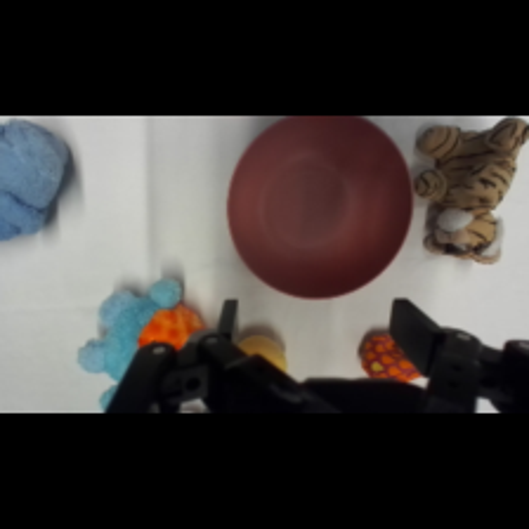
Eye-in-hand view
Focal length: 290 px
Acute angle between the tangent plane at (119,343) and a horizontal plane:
8°
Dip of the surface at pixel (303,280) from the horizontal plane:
66°
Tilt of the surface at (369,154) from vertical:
32°
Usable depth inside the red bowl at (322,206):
5.5 cm
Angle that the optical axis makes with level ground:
77°
